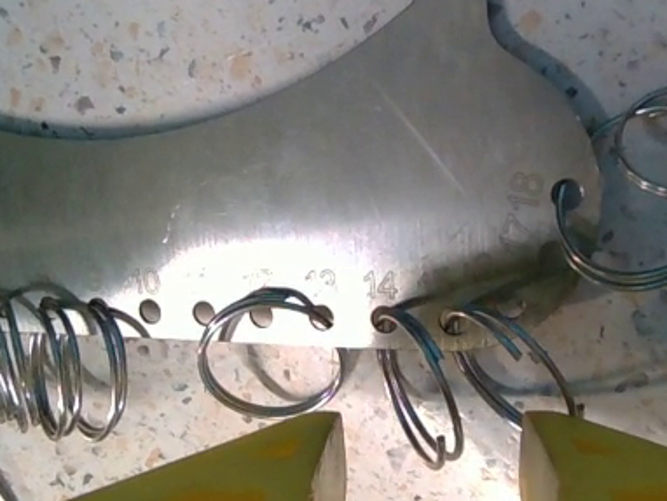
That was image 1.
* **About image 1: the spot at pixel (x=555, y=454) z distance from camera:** 7.5 cm
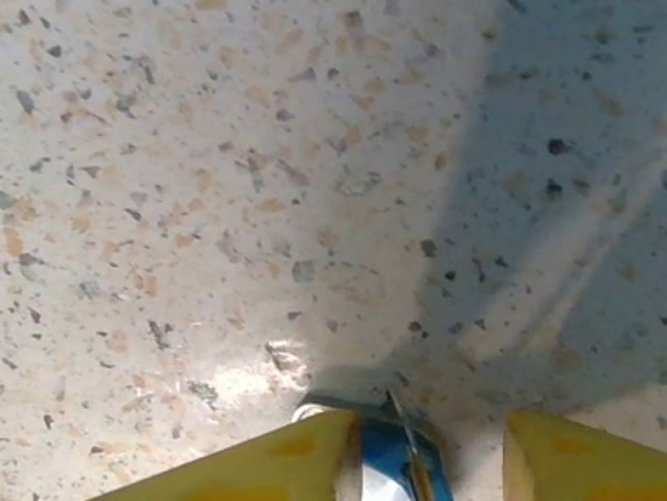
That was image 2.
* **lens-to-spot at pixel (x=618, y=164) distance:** 7.8 cm
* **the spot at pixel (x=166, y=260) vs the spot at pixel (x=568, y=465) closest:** The spot at pixel (x=568, y=465)
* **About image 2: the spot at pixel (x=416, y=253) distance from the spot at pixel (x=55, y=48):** 5.5 cm
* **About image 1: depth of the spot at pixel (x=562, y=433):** 8.1 cm
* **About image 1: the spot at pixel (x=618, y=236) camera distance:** 9.1 cm
